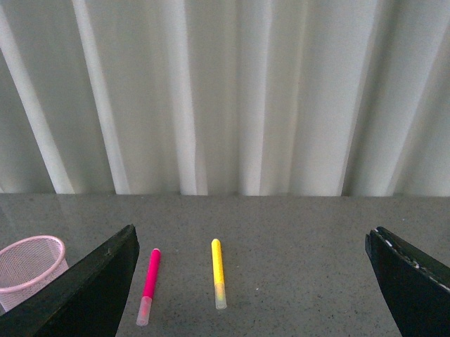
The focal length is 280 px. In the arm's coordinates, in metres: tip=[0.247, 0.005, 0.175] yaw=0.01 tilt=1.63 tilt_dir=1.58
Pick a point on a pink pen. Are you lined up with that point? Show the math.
Pink pen: at (152, 274)
Spot straight below the gripper: below the picture
Error right in the picture: about -0.130 m
Error up in the picture: about 0.235 m
Picture right, in the arm's axes = (cos(yaw), sin(yaw)) = (cos(0.01), sin(0.01)) = (1.000, 0.010)
Picture up, in the arm's axes = (-sin(yaw), cos(yaw)) = (-0.010, 1.000)
Move = error right * picture right + error up * picture up = -0.130 * (1.000, 0.010) + 0.235 * (-0.010, 1.000) = (-0.132, 0.234) m
Goal = tip + move = (0.247, 0.005) + (-0.132, 0.234) = (0.115, 0.239) m
Length of the move = sqrt((-0.132)^2 + 0.234^2) = 0.269 m
Lined up (within 0.02 m)? 0.269 >= 0.02, so no
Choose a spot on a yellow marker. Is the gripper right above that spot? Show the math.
Yellow marker: at (218, 268)
Spot straight below the gripper: below the picture
Error right in the picture: about -0.028 m
Error up in the picture: about 0.245 m
Picture right, in the arm's axes = (cos(yaw), sin(yaw)) = (cos(0.01), sin(0.01)) = (1.000, 0.010)
Picture up, in the arm's axes = (-sin(yaw), cos(yaw)) = (-0.010, 1.000)
Move = error right * picture right + error up * picture up = -0.028 * (1.000, 0.010) + 0.245 * (-0.010, 1.000) = (-0.030, 0.245) m
Goal = tip + move = (0.247, 0.005) + (-0.030, 0.245) = (0.217, 0.250) m
Length of the move = sqrt((-0.030)^2 + 0.245^2) = 0.247 m
Lined up (within 0.02 m)? 0.247 >= 0.02, so no
